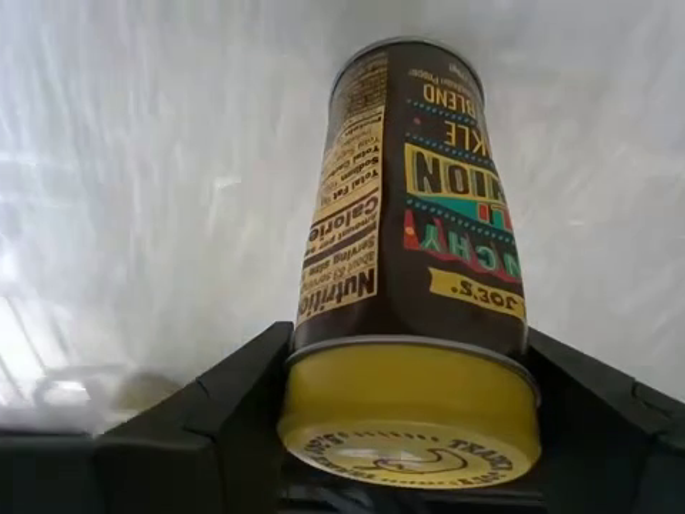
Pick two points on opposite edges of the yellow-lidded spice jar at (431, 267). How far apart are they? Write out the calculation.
Real span ≈ 4.3 cm
Opposite edges: (306, 248), (522, 282)
Span in the image = √((522 − 306)² + (282 − 248)²) = 219 px
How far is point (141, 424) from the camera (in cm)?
6.1
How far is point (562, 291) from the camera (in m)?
0.221
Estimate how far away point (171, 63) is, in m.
0.158
